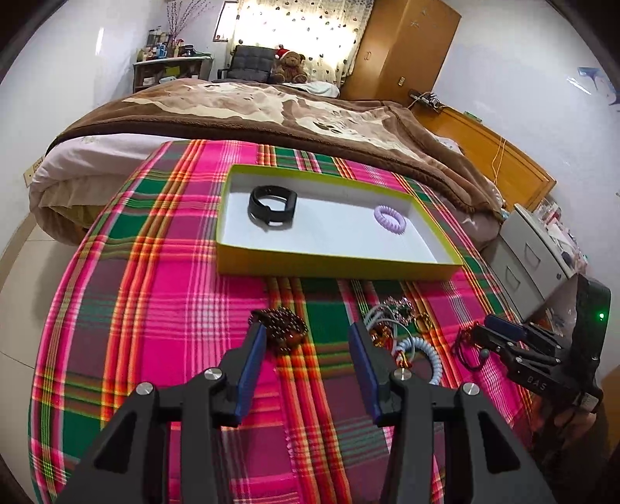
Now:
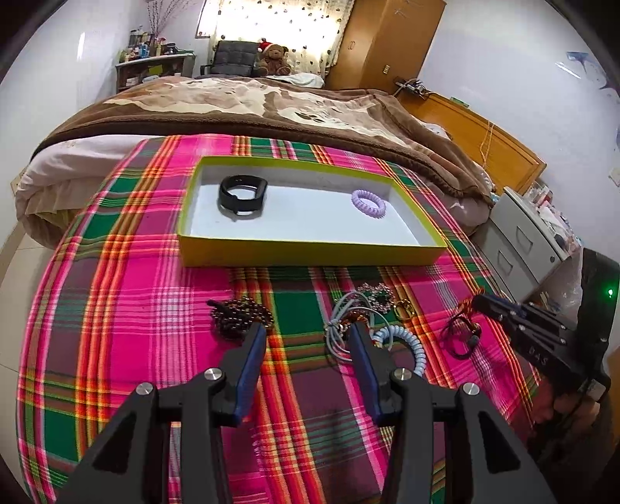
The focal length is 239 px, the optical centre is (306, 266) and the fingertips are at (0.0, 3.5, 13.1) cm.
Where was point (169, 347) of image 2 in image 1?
[205, 353]
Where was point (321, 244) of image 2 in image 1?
[349, 258]
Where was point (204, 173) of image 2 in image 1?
[233, 180]
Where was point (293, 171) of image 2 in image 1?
[319, 184]
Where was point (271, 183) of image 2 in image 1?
[300, 196]
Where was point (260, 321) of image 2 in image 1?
[294, 329]
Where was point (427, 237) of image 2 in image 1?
[444, 254]
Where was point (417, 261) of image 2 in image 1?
[434, 277]
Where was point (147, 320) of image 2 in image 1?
[182, 325]
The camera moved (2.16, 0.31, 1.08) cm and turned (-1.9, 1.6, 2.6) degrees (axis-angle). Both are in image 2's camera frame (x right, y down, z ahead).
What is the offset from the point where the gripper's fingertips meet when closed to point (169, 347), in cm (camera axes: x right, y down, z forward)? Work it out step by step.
Same point in image 1: (205, 353)
Lens distortion: too large to triangulate
Depth by eye ≈ 13.7 cm
Right of the camera ≈ -9.3 cm
Down from the camera ≈ 5.5 cm
Offset = (right, down, depth) − fingertips = (-9.3, 5.5, 13.7) − (0.0, 3.5, 13.1) = (-9.3, 2.0, 0.6) cm
Is that point where the fingertips would close? no
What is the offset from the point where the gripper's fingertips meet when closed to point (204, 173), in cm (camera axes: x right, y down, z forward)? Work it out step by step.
Same point in image 1: (233, 180)
Lens distortion: too large to triangulate
Depth by eye ≈ 25.6 cm
Right of the camera ≈ -12.3 cm
Down from the camera ≈ -11.4 cm
Offset = (right, down, depth) − fingertips = (-12.3, -11.4, 25.6) − (0.0, 3.5, 13.1) = (-12.3, -14.9, 12.5) cm
Is that point where the fingertips would close? no
